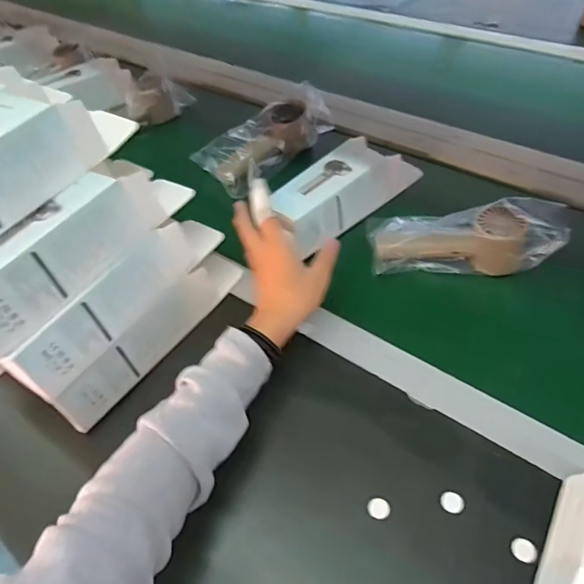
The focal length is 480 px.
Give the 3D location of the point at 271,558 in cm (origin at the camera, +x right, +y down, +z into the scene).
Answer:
(-1.7, 22.2, 39.7)

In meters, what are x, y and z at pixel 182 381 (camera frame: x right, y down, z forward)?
(-0.091, 0.074, 0.397)

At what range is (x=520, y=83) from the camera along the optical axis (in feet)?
3.799

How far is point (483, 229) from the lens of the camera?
19.86 inches

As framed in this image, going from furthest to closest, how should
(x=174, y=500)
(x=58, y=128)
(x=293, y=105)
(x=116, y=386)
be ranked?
(x=293, y=105) > (x=116, y=386) > (x=58, y=128) > (x=174, y=500)

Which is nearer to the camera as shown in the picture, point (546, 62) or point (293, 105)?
point (293, 105)

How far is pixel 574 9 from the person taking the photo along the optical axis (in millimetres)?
929

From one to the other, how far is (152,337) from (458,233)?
0.336m

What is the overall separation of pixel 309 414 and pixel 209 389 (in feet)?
0.371

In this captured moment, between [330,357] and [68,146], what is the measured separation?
300 millimetres

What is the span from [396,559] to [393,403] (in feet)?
0.414

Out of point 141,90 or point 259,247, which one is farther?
point 141,90

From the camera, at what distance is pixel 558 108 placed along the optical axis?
3.589 ft

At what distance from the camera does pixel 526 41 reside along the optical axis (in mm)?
1015

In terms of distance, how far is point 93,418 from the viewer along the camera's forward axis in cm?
44.1

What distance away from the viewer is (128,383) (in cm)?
46.3

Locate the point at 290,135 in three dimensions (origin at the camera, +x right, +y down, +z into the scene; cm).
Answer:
(-0.3, -22.1, 67.5)

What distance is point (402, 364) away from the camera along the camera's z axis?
46.2cm

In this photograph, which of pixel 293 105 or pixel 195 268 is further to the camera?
pixel 293 105

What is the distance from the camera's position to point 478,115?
132.8 centimetres

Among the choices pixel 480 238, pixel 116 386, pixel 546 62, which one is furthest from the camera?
pixel 546 62

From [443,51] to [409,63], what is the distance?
13.6cm

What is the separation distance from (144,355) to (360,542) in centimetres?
26.0
